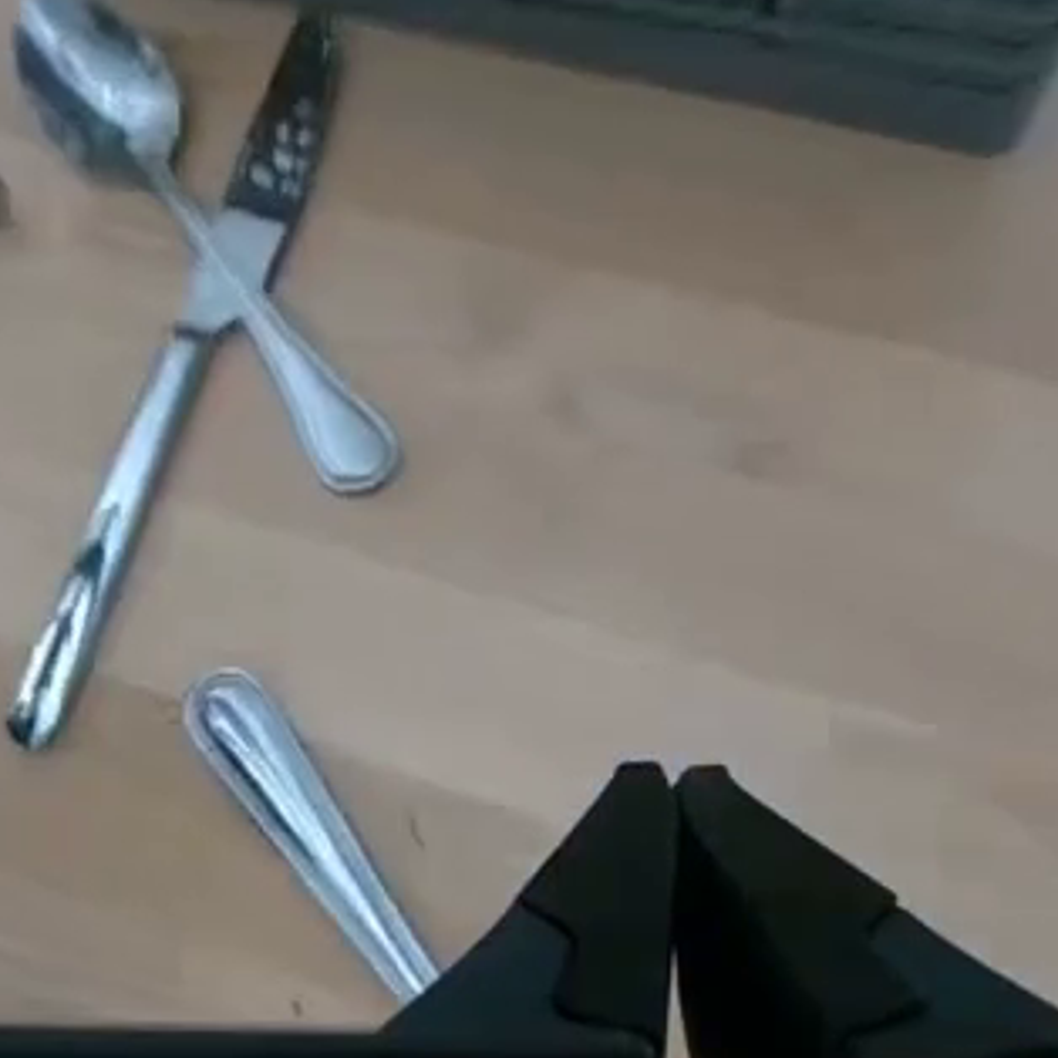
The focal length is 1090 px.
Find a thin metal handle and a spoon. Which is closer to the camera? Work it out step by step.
Thin metal handle: at (62, 655), depth ≈ 25.7 cm
Spoon: at (99, 82), depth ≈ 29.8 cm
Comparison: 25.7 < 29.8
Closer: thin metal handle
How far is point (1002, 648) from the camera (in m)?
0.24
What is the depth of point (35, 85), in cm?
30.3
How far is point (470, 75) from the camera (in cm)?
31.3
